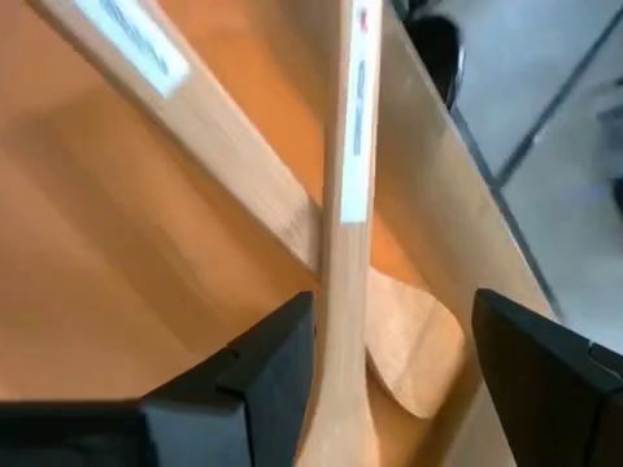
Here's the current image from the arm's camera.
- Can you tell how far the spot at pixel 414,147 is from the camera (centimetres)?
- 21.4 centimetres.
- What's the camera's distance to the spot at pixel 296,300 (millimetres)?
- 100 millimetres.
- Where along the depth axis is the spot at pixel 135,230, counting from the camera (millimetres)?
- 170 millimetres.
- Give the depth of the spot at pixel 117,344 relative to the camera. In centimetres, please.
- 16.2 centimetres.
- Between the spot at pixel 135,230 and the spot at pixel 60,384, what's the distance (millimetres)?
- 58 millimetres.
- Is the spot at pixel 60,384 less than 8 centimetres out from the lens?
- Nope.
